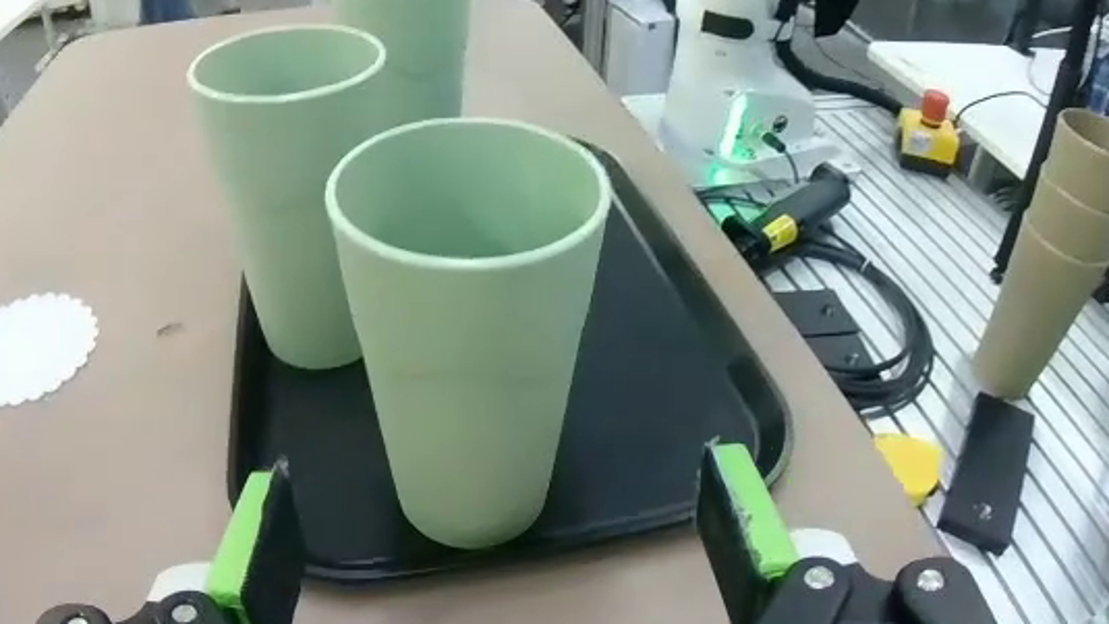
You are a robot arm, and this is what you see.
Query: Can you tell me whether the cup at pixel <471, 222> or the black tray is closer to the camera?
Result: The cup is nearer.
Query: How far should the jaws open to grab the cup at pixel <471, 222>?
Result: 7.2 centimeters
